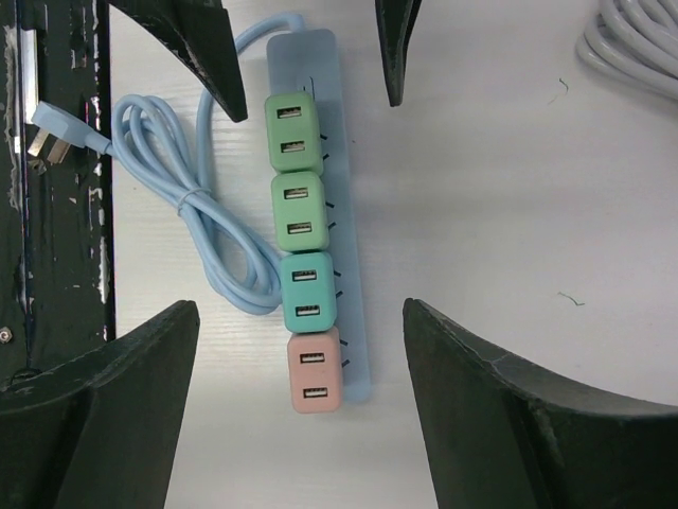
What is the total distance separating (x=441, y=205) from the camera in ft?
0.995

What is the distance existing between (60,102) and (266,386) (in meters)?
0.251

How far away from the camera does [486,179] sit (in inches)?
11.89

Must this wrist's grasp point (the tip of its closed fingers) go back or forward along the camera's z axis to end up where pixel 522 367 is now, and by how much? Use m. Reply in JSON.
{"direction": "back", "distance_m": 0.055}

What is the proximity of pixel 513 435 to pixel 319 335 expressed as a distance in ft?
0.545

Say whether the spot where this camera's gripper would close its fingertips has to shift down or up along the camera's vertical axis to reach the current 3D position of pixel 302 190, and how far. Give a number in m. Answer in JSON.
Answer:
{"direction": "up", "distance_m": 0.051}

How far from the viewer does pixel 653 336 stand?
0.297 meters

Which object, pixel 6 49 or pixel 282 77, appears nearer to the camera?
pixel 282 77

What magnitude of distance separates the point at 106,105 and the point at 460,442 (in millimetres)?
324

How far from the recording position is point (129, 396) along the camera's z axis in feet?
0.286

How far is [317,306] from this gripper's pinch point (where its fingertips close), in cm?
8.8

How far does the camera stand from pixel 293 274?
0.236 metres

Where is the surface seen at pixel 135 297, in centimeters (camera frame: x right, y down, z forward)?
(-14.4, 3.0, 31.2)

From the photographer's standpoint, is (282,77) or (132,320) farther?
(132,320)

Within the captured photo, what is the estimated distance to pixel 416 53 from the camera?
0.999 ft

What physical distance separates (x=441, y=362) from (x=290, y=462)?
0.236m

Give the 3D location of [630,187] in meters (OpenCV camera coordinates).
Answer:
(0.181, -0.042, 0.298)

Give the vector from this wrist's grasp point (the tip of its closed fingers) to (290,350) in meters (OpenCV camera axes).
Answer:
(-0.011, 0.032, 0.084)

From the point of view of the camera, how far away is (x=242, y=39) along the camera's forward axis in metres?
0.306

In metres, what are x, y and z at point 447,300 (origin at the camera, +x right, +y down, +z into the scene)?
(0.070, 0.030, 0.303)

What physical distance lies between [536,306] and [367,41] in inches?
8.05

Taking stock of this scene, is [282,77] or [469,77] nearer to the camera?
[282,77]

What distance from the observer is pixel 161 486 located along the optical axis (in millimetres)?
109

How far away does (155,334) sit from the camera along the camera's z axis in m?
0.106

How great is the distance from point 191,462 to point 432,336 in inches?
10.38
